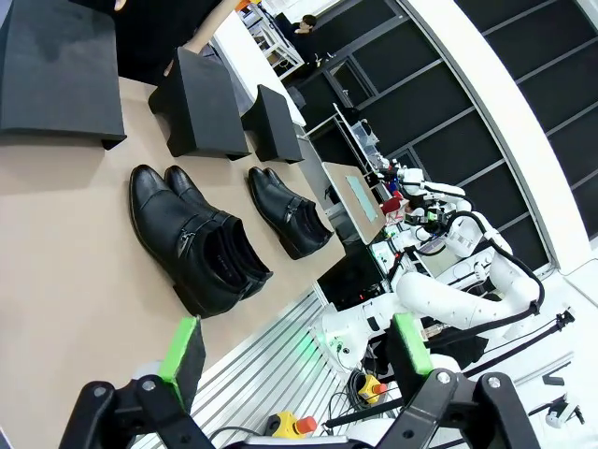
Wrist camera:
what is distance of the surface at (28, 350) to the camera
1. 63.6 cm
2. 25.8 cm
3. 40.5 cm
2
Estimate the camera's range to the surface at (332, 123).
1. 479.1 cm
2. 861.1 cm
1
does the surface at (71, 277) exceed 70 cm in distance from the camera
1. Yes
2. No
2
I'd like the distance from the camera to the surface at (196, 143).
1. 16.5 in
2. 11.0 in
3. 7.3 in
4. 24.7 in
4
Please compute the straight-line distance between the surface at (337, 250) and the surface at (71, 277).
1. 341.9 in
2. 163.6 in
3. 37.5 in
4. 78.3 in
3
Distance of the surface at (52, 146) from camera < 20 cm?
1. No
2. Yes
1
